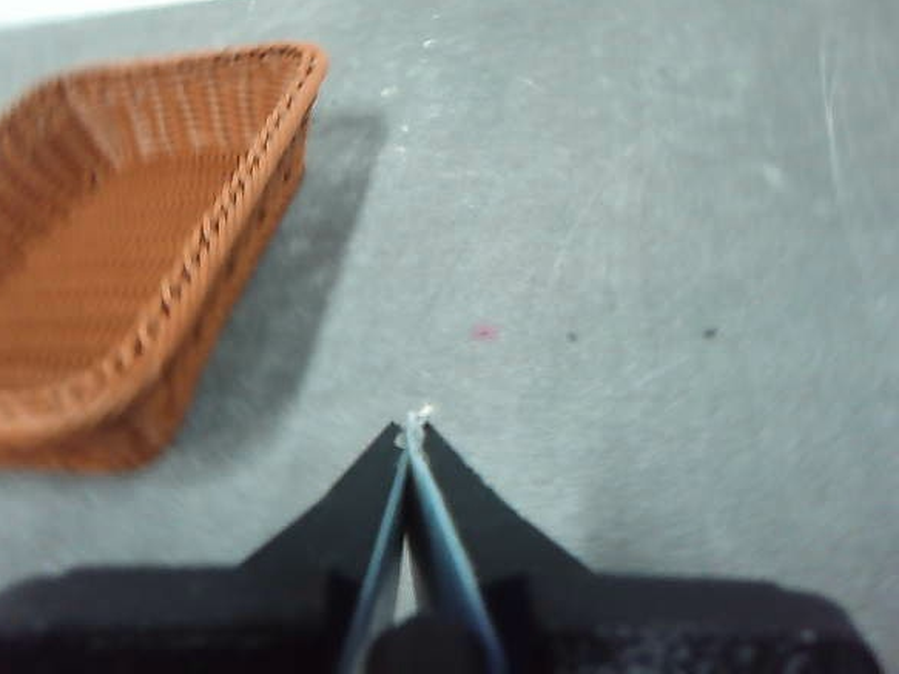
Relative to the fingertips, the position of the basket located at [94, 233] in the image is higher.
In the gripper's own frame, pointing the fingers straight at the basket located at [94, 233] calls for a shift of 18.6 centimeters left and 3.7 centimeters down.
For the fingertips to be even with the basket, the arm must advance 28.5 centimeters.
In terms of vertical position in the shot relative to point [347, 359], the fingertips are further down.
